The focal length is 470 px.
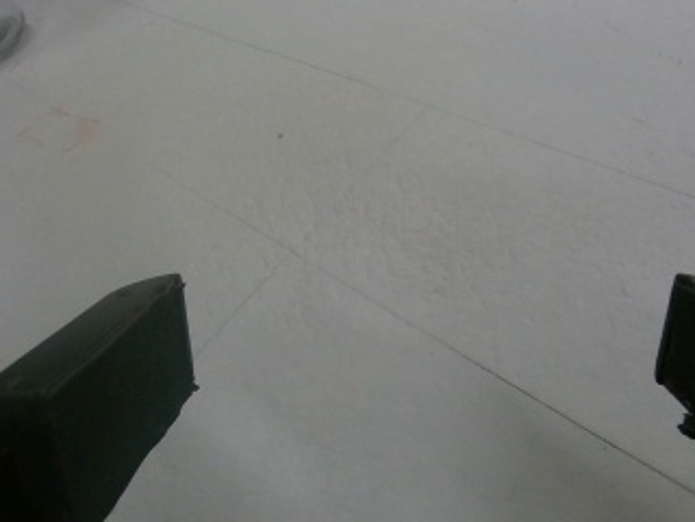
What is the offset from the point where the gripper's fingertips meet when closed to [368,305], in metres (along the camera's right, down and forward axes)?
(-0.009, 0.009, 0.050)

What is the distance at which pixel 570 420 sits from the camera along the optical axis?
0.417 feet

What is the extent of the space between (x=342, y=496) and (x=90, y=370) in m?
0.091

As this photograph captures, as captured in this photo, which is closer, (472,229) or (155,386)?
(155,386)

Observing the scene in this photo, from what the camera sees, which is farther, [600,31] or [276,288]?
[600,31]

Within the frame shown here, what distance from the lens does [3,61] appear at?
31.9cm

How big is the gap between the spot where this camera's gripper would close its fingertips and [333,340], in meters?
0.055

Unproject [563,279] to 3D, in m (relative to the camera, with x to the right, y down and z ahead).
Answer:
(0.071, 0.006, 0.150)

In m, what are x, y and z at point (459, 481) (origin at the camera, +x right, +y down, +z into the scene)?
(0.030, 0.060, 0.126)

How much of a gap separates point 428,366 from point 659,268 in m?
0.081

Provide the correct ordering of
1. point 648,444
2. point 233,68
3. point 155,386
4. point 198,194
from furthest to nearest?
1. point 233,68
2. point 198,194
3. point 648,444
4. point 155,386

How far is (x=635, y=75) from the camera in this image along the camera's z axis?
193mm

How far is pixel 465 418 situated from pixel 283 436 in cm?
5.5

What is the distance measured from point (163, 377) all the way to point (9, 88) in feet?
1.004

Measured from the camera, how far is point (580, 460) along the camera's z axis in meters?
0.121

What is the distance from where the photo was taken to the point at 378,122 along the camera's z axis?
0.696ft

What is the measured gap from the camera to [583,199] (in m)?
0.166

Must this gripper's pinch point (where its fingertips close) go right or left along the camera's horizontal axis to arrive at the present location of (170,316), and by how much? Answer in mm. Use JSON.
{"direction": "left", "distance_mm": 47}

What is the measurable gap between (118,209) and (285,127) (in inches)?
3.30

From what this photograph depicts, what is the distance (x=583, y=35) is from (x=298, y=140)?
0.143m

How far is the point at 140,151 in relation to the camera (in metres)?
0.238

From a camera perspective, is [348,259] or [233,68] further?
[233,68]

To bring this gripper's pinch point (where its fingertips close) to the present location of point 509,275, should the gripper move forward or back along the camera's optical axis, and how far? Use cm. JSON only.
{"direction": "forward", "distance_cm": 4.5}

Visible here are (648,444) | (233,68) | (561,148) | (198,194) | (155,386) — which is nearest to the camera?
(155,386)

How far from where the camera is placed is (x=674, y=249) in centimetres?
14.7

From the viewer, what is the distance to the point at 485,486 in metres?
0.123

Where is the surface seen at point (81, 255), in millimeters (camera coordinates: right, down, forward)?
(-112, -2, 207)
